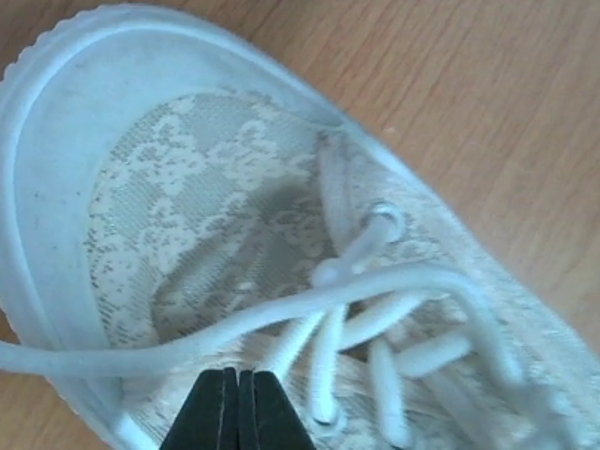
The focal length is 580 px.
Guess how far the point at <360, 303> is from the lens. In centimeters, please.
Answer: 12.0 cm.
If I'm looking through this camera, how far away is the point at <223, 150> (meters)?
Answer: 0.124 m.
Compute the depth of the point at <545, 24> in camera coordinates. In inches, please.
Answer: 8.2 in.
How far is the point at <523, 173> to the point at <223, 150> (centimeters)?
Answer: 11.9 cm.
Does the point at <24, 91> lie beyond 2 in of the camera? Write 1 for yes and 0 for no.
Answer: 1
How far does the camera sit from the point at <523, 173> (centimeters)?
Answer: 20.2 cm.
